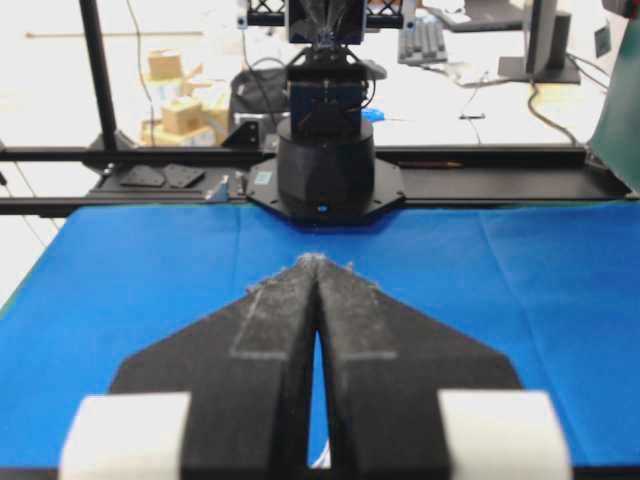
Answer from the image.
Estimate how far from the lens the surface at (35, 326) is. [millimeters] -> 596
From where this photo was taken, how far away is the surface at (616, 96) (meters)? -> 0.864
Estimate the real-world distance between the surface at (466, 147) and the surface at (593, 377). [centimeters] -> 48.1
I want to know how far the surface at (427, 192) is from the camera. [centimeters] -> 84.9
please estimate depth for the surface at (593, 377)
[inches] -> 21.2
